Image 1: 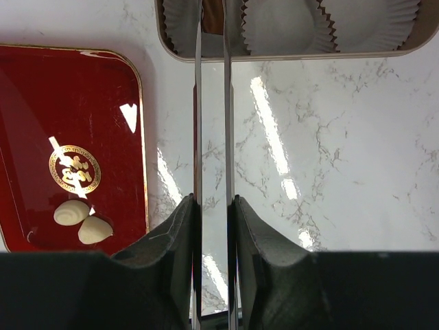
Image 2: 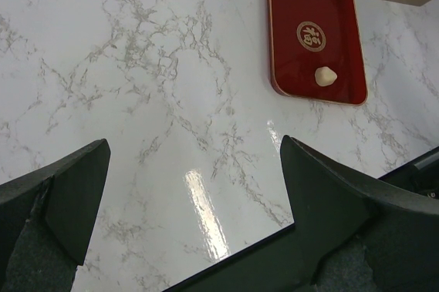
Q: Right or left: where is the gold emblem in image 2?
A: Right.
